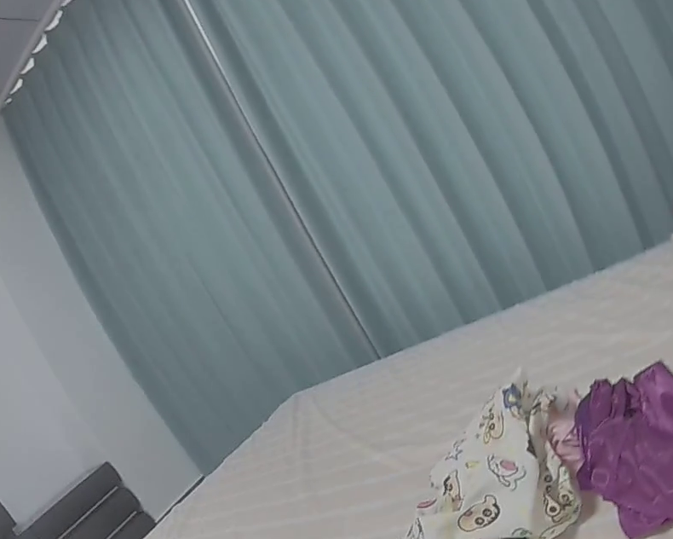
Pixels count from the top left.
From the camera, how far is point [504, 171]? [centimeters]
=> 155.9 centimeters
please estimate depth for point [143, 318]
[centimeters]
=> 255.1 centimeters
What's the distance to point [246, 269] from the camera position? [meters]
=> 2.146 meters
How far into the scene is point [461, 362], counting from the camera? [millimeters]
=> 1098 millimeters
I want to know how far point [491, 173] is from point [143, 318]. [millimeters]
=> 2045 millimeters
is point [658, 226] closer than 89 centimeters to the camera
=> no
